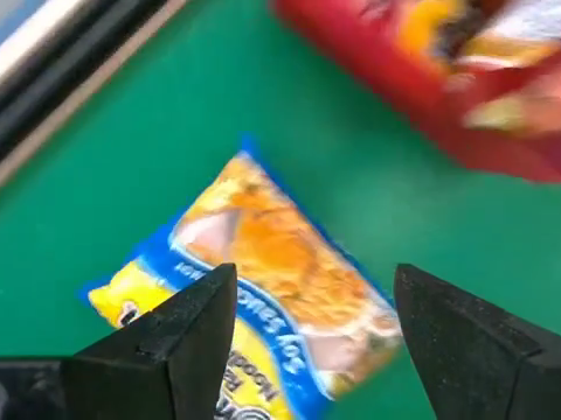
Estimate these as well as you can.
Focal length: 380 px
<question>How far away from the viewer does the blue-and-yellow soy sauce packet at [257, 280] sit? Write numbers in words.</question>
<answer>Eighteen centimetres</answer>
<question>State how much farther from the camera the point at [422, 120] is than the point at [173, 322]. Write numbers in words.</question>
<answer>Thirteen centimetres</answer>
<question>Estimate the distance that separates the point at [422, 120] and the blue-and-yellow soy sauce packet at [257, 280]. Write numbers in words.</question>
<answer>Twelve centimetres</answer>
